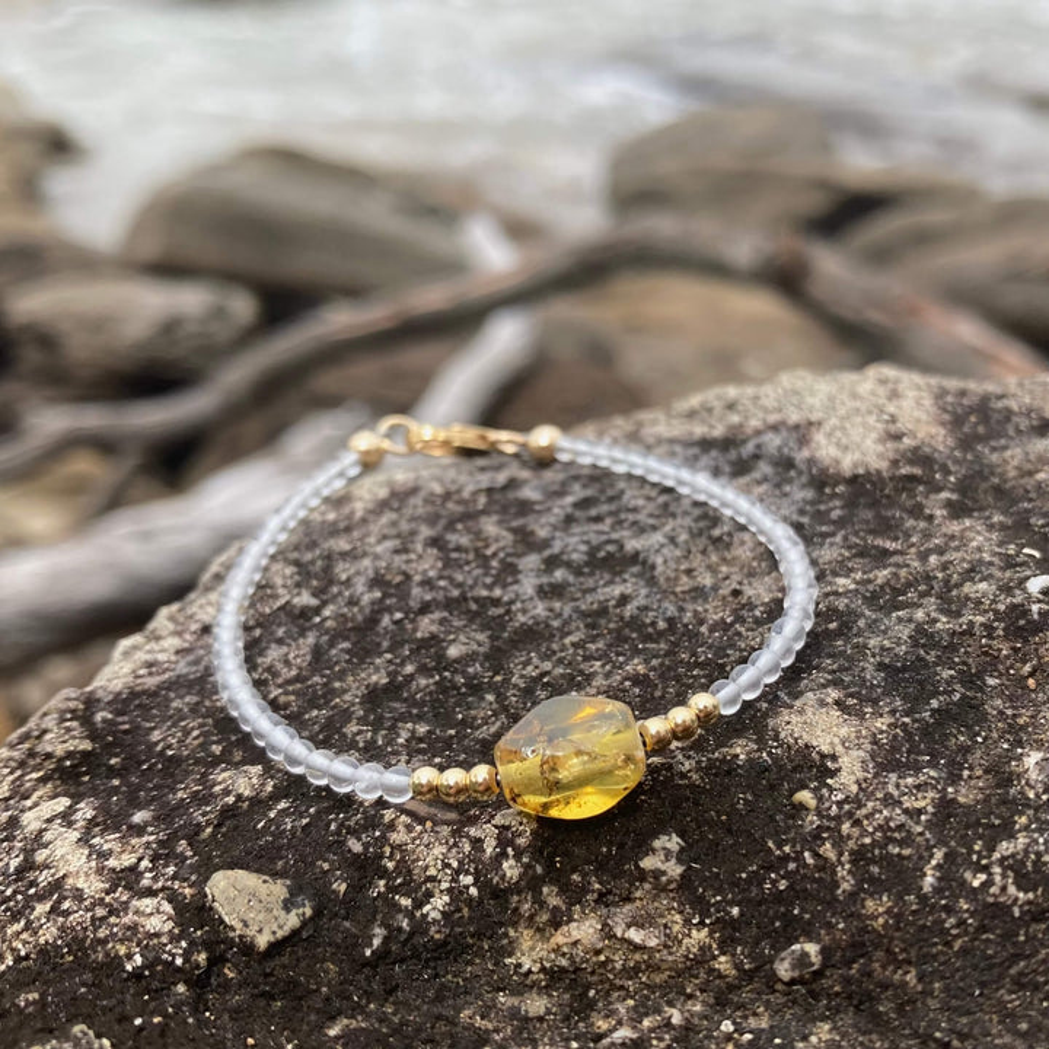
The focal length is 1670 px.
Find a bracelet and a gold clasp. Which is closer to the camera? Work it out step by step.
Bracelet: pixel (558, 730), depth ≈ 15.4 cm
Gold clasp: pixel (448, 440), depth ≈ 20.9 cm
Depths: 15.4 < 20.9
Closer to the camera: bracelet
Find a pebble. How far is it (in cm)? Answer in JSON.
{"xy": [257, 906], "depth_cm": 14.7}
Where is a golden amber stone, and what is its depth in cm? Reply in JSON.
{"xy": [571, 756], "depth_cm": 14.8}
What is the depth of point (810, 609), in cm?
16.4
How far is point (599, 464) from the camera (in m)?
0.190
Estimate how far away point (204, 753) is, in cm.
16.1
